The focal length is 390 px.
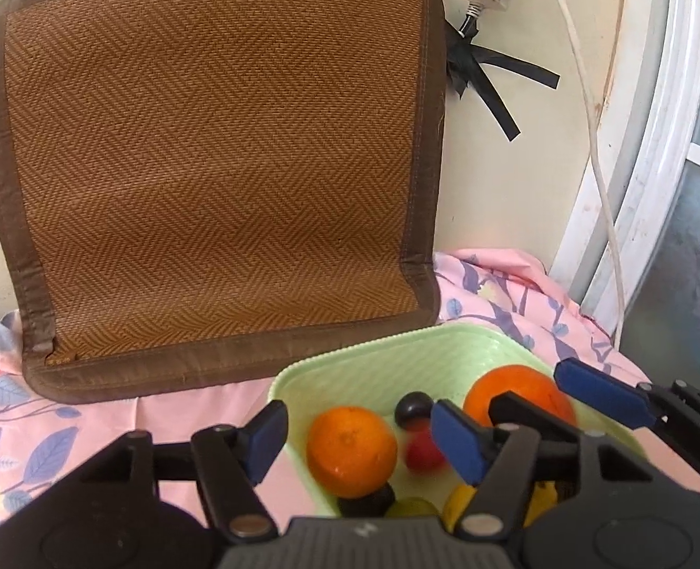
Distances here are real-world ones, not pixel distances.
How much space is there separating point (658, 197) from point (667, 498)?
45.6 centimetres

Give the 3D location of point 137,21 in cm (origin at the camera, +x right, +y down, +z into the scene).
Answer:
(-14.6, -18.3, 19.2)

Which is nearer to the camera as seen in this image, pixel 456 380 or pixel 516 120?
pixel 456 380

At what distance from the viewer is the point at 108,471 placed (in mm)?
71

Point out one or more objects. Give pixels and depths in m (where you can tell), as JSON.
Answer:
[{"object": "small orange", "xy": [351, 453], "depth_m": 0.151}, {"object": "brown woven mat", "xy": [220, 166], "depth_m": 0.270}, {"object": "white cable", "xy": [595, 155]}, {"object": "red fruit", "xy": [422, 453], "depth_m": 0.199}, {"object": "dark plum", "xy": [411, 410], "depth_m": 0.228}, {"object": "light green bowl", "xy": [356, 371], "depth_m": 0.226}]

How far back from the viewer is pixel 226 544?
0.175ft

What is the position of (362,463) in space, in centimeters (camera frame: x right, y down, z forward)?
(0.5, 7.3, 15.0)

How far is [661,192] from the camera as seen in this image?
348 mm

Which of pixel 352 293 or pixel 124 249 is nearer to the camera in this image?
pixel 124 249

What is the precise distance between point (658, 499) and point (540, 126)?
0.433 meters

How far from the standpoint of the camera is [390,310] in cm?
34.1

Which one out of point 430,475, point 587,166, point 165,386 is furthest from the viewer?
point 587,166

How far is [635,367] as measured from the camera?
32.6 centimetres

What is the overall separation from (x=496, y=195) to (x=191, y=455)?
0.411 m

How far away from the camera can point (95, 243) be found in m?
0.259

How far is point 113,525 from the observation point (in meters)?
0.050

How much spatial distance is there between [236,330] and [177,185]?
4.69 inches

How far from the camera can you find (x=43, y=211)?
229mm
